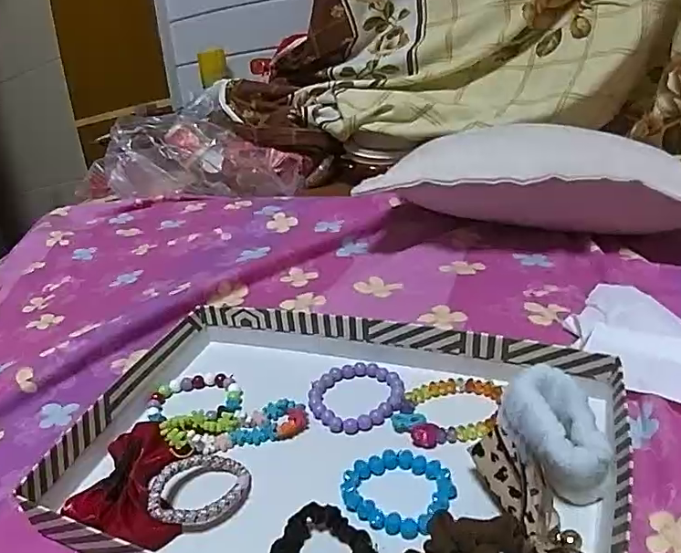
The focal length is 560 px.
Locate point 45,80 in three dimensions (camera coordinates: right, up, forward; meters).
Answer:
(-0.852, 0.643, 1.444)

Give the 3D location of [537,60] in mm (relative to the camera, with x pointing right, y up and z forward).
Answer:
(332, 398, 893)

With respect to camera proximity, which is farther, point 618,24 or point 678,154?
point 678,154

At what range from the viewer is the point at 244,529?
28.1cm

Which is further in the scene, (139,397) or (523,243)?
(523,243)

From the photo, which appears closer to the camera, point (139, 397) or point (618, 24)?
point (139, 397)

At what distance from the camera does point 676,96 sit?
813 millimetres

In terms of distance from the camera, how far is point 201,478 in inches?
12.66

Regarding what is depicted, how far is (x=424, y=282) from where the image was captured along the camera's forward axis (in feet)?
1.758

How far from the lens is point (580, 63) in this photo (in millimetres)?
820

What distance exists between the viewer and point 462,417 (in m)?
0.350

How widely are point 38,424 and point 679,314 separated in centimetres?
56.1

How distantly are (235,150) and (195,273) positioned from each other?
1.350 ft

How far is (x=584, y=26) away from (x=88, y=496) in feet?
3.174

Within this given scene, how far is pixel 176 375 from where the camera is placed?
1.400 ft

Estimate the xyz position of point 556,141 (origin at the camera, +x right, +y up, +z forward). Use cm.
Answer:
(22.7, 15.7, 56.6)

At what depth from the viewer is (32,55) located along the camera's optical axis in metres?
1.421

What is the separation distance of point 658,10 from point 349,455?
0.861 meters

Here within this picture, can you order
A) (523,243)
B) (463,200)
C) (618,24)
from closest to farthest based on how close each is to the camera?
(463,200)
(523,243)
(618,24)

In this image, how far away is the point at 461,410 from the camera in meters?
0.356

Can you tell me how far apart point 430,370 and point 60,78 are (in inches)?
59.48

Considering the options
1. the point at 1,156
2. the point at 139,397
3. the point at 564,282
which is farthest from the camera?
the point at 1,156

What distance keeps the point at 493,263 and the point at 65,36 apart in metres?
1.363
